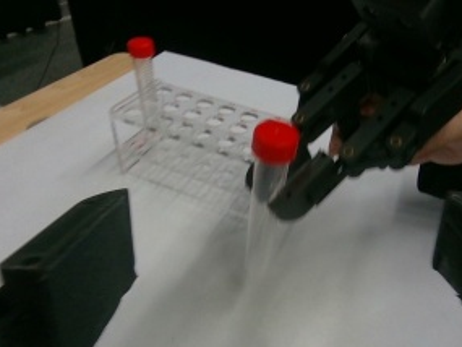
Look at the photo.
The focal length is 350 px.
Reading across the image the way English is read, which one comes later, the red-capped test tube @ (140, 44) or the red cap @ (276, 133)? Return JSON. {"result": "the red cap"}
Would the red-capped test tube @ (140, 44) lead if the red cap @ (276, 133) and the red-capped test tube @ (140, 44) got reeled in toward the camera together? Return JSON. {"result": "no"}
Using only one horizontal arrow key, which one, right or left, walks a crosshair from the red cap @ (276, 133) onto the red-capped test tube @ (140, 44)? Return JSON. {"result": "left"}
